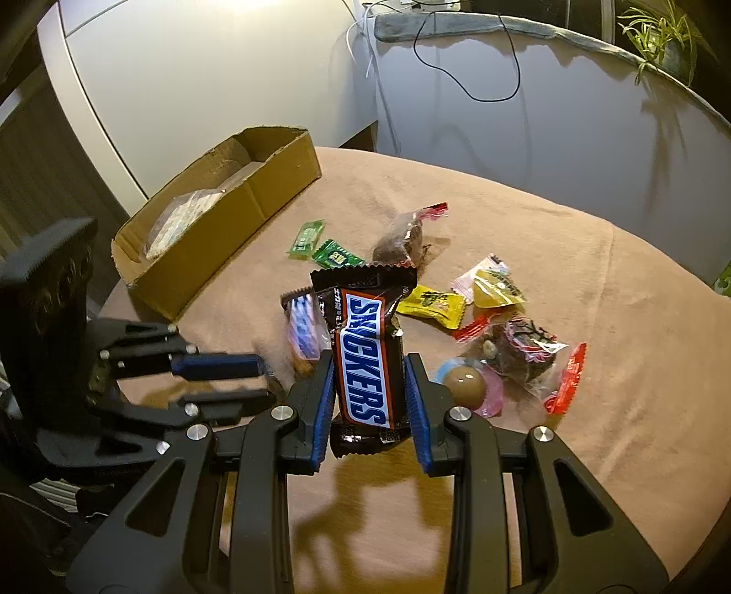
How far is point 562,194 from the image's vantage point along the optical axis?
556mm

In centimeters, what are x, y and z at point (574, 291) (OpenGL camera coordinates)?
(16.4, -0.1, -17.8)

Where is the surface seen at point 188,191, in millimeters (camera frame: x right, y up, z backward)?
(-253, 140, -326)

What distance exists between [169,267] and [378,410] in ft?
0.71

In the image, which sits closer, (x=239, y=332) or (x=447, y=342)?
(x=447, y=342)

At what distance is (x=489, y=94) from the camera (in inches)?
18.91

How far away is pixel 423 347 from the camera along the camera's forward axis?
0.593ft

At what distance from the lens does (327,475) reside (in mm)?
141

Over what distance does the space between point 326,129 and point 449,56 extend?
0.34 metres

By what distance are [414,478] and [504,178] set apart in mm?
722

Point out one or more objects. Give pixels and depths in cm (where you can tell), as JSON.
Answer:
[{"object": "open cardboard box", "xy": [272, 183], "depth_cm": 26.6}, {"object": "potted plant", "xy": [662, 31]}, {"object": "round candy", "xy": [465, 383], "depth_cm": 15.5}, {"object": "clear packet", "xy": [183, 223]}, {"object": "tan cloth-covered table", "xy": [595, 410], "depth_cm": 12.7}]

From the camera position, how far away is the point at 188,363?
13.9 cm

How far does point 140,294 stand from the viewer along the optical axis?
19.2 centimetres

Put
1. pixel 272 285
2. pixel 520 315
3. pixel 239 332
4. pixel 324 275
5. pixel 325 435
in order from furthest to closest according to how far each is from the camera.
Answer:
pixel 272 285
pixel 239 332
pixel 520 315
pixel 324 275
pixel 325 435

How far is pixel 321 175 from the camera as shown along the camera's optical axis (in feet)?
1.06

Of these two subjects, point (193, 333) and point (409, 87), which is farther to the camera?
point (409, 87)

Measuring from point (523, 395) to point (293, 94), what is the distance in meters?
0.61

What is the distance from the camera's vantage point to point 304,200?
0.974ft
